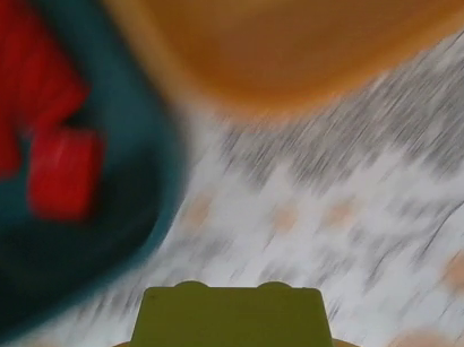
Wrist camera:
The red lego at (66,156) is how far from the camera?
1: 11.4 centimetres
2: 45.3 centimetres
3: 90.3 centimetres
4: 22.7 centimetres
4
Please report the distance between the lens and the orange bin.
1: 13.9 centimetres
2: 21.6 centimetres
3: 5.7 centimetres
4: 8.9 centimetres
2
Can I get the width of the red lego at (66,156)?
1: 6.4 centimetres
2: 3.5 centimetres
2
